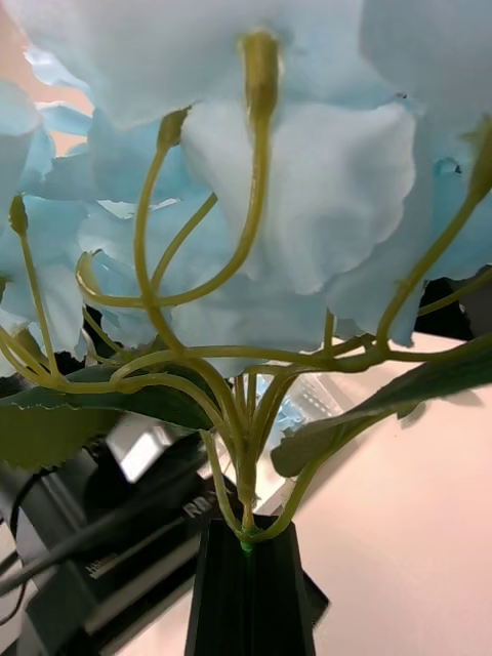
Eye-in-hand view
The 3D distance between the spot at (344, 456) and the spot at (427, 485) comes to 5.6 inches.
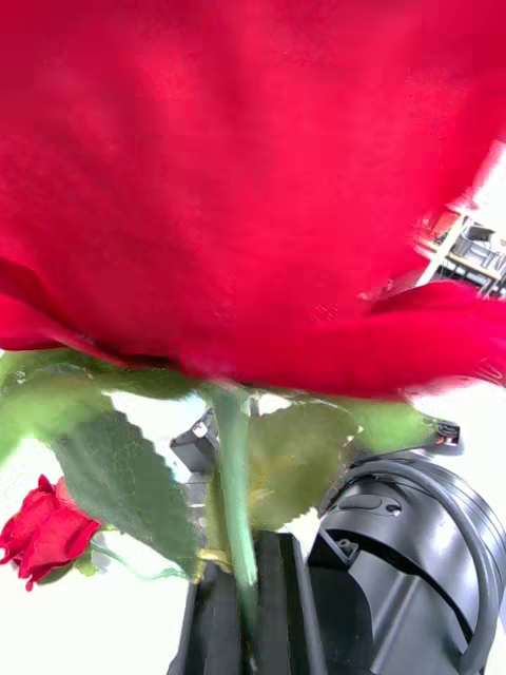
The 3D distance between the spot at (142, 574) and the spot at (147, 595) comes to 0.7 inches.
